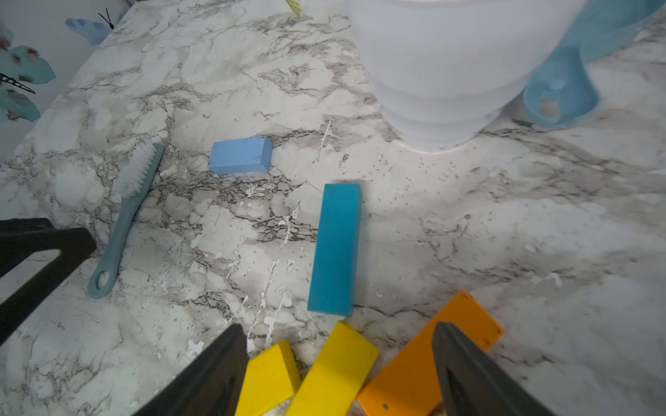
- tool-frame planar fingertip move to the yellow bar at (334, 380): left: 1 mm, down: 67 mm
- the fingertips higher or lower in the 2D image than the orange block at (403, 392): higher
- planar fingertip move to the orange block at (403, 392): right: 39 mm, down: 63 mm
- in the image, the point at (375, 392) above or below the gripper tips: below
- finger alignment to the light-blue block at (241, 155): left: 91 mm, up: 29 mm
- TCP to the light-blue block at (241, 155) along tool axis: 157 mm
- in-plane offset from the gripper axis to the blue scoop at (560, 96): right: 144 mm, up: 80 mm
